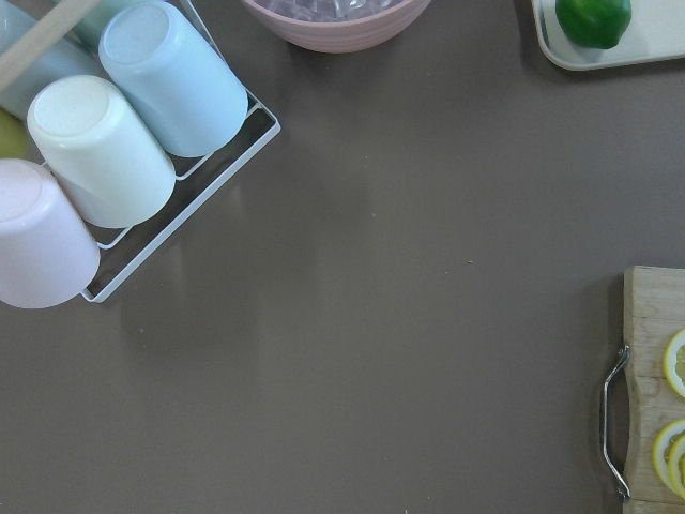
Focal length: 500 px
From the camera, how far is the spot at pixel (x=253, y=71)?
46.5 cm.
The spot at pixel (x=647, y=159) or the spot at pixel (x=66, y=258), farther from camera?
The spot at pixel (x=647, y=159).
Can you tell me whether the spot at pixel (x=457, y=383) or the spot at pixel (x=195, y=79) is closer to the camera?
The spot at pixel (x=195, y=79).
Is the spot at pixel (x=199, y=107) nearer to the camera than the spot at pixel (x=473, y=381), or the other way round?
The spot at pixel (x=199, y=107).
From the spot at pixel (x=457, y=383), how far is the spot at pixel (x=253, y=71)?
33.5 cm.
Estimate the real-world distance between the spot at pixel (x=66, y=258) and the spot at pixel (x=647, y=159).
45.6 cm.
